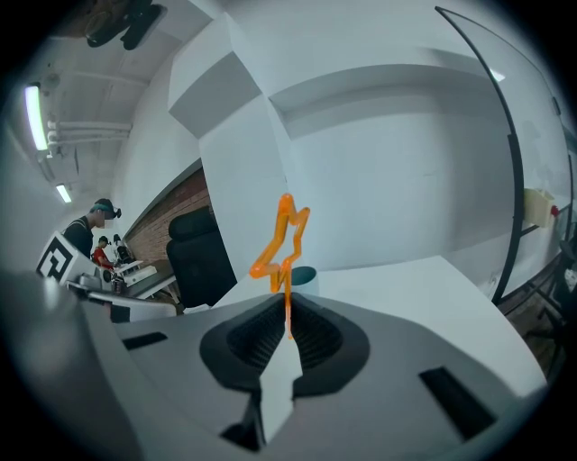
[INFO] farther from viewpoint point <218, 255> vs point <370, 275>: point <218, 255>
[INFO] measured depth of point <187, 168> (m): 0.70
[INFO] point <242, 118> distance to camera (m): 0.44
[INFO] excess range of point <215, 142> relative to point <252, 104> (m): 0.10
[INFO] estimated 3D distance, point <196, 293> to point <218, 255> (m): 0.31
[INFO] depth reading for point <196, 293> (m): 0.71
